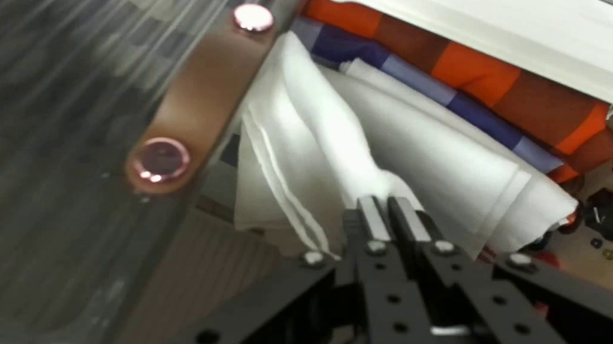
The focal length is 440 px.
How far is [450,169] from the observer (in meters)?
0.23

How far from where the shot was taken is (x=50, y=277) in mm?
115

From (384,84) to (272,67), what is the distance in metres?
0.09

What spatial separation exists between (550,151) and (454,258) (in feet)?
0.55

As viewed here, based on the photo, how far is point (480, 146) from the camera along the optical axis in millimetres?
229

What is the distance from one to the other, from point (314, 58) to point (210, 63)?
0.13m

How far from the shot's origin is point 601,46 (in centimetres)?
22.5

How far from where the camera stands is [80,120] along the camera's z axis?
0.472ft

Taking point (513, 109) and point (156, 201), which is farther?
point (513, 109)

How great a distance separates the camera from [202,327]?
93 mm

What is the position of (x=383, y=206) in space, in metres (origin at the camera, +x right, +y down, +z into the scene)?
(0.029, 0.013, 0.165)

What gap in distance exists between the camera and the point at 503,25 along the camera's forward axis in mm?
216

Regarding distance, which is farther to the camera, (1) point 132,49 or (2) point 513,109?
(2) point 513,109

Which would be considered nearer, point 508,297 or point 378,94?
point 508,297

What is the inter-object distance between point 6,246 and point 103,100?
5.6cm

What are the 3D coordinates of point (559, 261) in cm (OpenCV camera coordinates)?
(15.1, 5.4, 26.5)

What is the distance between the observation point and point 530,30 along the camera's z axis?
21.9cm
